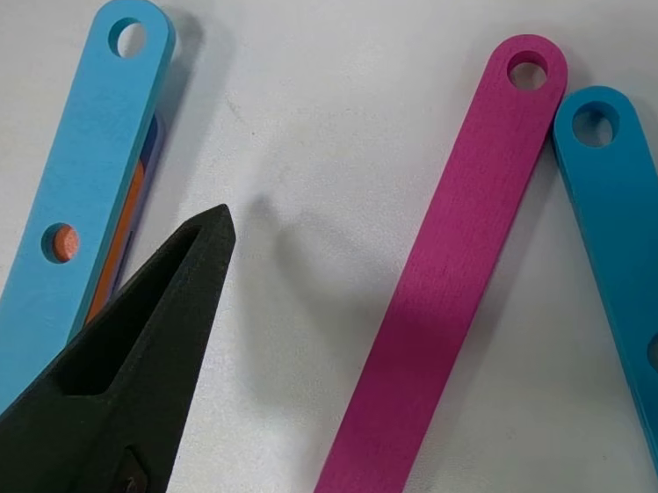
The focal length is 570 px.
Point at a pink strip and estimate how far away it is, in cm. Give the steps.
Position in the image: (452, 258)
Edges: (398, 282), (474, 313)
Apparent size = √((474 − 398)² + (313 − 282)²) = 82 px
Real size ≈ 1.8 cm
Distance = focal length × real size ÷ apparent size = 570 × 1.8 ÷ 82 = 12.5 cm
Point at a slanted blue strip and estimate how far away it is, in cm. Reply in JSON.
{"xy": [117, 83], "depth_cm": 13.1}
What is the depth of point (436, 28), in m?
0.135
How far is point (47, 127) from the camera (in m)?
0.147
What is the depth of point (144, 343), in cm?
8.5
